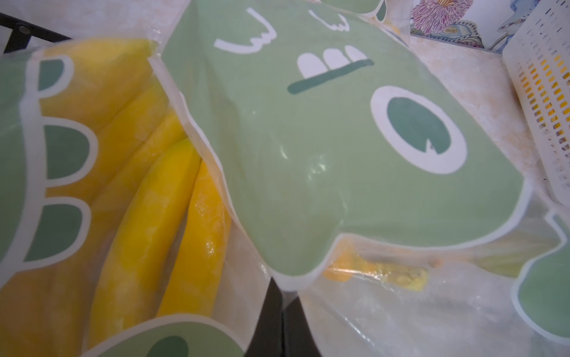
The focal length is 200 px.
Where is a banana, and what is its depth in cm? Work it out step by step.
Pixel: (191, 291)
Opposite edges: (182, 239), (225, 252)
Apparent size = √((225 - 182)² + (252 - 239)²) = 45 px
Real size ≈ 3.2 cm
Distance from the camera = focal length · real size / apparent size = 200 · 3.2 / 45 = 14.2 cm
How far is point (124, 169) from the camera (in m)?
0.140
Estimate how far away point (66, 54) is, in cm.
9.4
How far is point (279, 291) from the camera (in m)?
0.081
